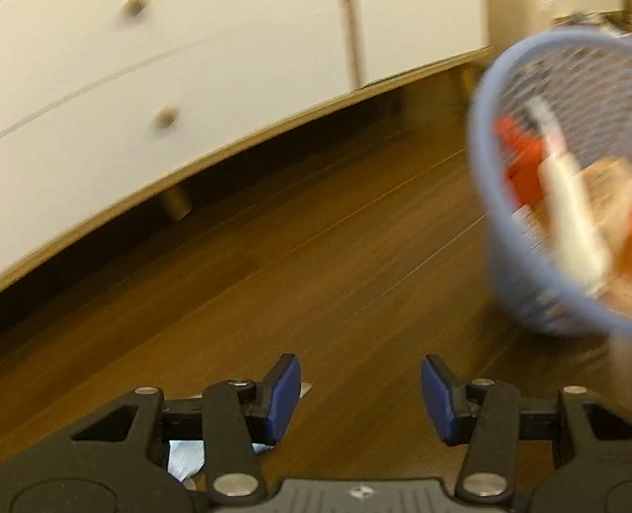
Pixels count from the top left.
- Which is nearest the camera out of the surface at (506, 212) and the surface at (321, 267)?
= surface at (506, 212)
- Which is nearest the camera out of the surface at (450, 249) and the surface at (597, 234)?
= surface at (597, 234)
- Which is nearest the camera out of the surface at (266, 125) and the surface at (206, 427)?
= surface at (206, 427)
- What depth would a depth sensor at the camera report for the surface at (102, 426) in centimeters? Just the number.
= 8.1
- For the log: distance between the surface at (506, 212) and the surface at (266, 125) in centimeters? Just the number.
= 42.6
